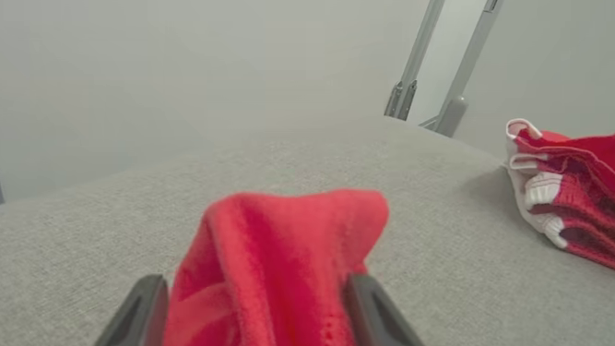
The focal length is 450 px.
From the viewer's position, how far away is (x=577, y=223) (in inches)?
12.45

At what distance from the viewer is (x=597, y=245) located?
33.3 cm

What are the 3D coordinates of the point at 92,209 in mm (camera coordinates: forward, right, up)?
(264, -129, -21)

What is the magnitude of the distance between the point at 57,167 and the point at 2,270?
435mm

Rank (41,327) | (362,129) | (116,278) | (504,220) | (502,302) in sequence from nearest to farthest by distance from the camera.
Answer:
1. (41,327)
2. (116,278)
3. (502,302)
4. (504,220)
5. (362,129)

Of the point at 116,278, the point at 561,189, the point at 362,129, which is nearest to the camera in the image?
the point at 116,278

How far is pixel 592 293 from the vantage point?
0.316m

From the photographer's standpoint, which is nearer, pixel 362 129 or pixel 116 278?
pixel 116 278

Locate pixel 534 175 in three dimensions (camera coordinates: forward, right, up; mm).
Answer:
(329, 155, -3)

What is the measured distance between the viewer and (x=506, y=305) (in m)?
0.272

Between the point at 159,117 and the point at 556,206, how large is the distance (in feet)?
1.795

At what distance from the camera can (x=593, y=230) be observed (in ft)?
1.017

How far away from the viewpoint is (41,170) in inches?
22.28

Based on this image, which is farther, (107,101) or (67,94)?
(107,101)

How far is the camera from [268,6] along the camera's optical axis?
0.777 meters

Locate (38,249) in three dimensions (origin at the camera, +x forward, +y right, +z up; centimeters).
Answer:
(21.7, -13.7, -3.8)

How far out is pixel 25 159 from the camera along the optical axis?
545mm

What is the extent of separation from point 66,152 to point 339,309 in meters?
0.592

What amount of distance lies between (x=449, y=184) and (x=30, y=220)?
34.8cm

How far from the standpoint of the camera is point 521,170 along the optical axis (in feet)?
1.102

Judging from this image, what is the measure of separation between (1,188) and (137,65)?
0.781ft

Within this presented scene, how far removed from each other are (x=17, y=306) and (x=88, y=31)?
45.5 cm

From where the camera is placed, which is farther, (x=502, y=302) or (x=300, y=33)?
(x=300, y=33)
